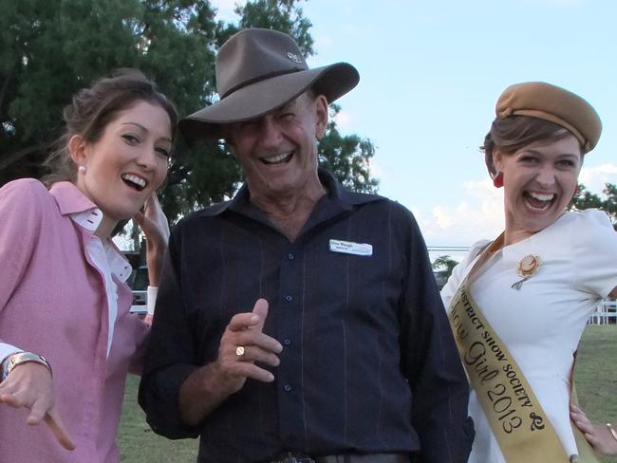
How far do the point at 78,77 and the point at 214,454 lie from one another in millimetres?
17712

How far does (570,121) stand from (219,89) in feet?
4.10

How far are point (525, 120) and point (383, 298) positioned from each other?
81 cm

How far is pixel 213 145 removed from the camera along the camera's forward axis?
23359 mm

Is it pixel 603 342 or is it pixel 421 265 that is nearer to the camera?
pixel 421 265

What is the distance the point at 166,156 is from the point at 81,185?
1.10 feet

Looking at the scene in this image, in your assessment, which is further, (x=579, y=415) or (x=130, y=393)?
(x=130, y=393)

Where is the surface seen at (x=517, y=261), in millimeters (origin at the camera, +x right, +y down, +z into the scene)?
(730, 104, 3061)

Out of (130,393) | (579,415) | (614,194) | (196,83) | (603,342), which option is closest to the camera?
(579,415)

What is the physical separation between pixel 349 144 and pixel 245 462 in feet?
76.3

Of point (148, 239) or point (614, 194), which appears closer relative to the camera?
point (148, 239)

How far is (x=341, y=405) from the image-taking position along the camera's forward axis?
8.86ft

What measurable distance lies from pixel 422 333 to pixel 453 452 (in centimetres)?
40

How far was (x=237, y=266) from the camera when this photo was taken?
2.88 m

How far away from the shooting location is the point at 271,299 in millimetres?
2807

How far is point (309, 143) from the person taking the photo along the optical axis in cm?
298

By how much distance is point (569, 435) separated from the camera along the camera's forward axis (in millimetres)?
2865

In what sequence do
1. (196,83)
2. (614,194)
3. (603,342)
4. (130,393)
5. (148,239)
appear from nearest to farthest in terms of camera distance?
(148,239) < (130,393) < (603,342) < (196,83) < (614,194)

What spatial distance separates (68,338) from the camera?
2.60 m

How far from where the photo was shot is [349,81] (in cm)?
322

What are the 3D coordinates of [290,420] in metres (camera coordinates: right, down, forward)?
(-0.05, 0.57, 2.66)

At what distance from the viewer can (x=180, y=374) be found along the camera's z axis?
112 inches

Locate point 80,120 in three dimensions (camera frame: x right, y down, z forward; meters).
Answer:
(-0.81, -0.39, 3.10)
